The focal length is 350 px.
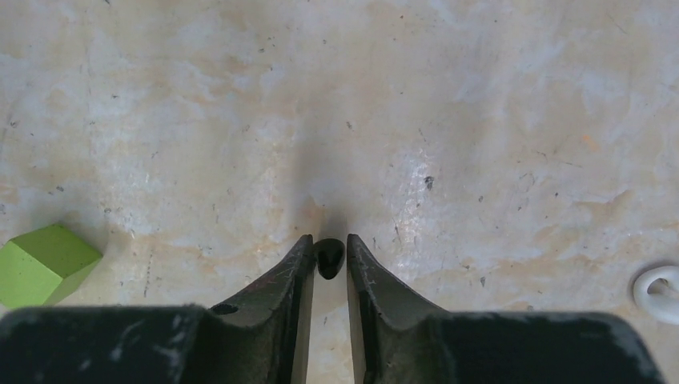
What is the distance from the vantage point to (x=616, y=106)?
6.06 inches

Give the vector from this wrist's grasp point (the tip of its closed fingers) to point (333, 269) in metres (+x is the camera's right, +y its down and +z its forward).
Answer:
(0.001, 0.013, 0.006)

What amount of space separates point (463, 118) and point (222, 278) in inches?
5.24

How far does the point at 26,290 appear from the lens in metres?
0.136

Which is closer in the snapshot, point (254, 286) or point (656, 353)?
point (254, 286)

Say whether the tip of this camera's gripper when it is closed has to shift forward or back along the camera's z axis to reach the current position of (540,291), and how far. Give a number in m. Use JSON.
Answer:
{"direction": "forward", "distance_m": 0.021}

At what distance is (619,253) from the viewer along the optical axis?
0.547 feet

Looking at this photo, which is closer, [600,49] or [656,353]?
[600,49]

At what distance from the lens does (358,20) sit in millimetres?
145

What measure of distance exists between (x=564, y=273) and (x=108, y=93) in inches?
8.90

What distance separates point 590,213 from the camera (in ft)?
0.534

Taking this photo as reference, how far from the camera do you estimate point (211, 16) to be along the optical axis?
14.3 cm

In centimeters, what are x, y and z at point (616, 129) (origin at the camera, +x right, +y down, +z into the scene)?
(12.6, -3.0, 15.6)

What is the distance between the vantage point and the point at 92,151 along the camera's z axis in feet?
0.497

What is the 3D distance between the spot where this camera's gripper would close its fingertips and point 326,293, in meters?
0.033

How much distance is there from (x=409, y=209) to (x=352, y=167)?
3.3 centimetres

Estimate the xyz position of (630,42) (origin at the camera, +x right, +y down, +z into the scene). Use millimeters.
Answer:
(127, -66, 149)

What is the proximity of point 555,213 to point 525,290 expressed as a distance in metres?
0.040

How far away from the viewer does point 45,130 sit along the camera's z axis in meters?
0.149

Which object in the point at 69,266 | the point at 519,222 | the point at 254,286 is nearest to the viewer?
the point at 254,286

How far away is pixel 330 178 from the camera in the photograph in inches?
6.16

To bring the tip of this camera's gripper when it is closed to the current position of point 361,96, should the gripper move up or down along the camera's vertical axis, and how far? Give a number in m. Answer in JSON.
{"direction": "up", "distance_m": 0.063}

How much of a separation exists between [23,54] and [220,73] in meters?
0.082

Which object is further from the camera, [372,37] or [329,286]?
[329,286]

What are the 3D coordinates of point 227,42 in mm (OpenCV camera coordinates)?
(-47, -64, 145)

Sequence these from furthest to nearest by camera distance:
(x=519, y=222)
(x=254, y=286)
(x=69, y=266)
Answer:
1. (x=519, y=222)
2. (x=69, y=266)
3. (x=254, y=286)

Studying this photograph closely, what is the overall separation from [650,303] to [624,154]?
0.248 feet
